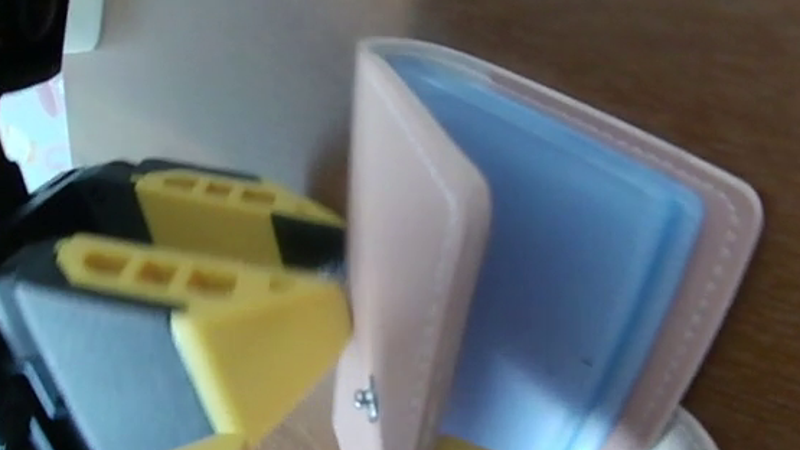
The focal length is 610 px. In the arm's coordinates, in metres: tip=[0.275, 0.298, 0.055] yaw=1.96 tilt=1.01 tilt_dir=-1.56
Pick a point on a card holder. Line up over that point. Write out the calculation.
Card holder: pixel (548, 258)
Where the gripper would land: (500, 381)
Offset right in the image ≈ 0.009 m
Offset up in the image ≈ 0.028 m
Image right, in the arm's axes = (cos(yaw), sin(yaw)) = (cos(1.96), sin(1.96)) = (-0.379, 0.925)
Image up, in the arm's axes = (-sin(yaw), cos(yaw)) = (-0.925, -0.379)
Move = offset right × image right + offset up × image up = 0.009 × (-0.379, 0.925) + 0.028 × (-0.925, -0.379) = (-0.029, -0.002) m
Goal = tip + move = (0.275, 0.298) + (-0.029, -0.002) = (0.246, 0.296) m
Distance to move = √((-0.029)² + (-0.002)²) = 0.029 m
Lined up before the move (within 0.02 m)? 0.029 ≥ 0.02, so no
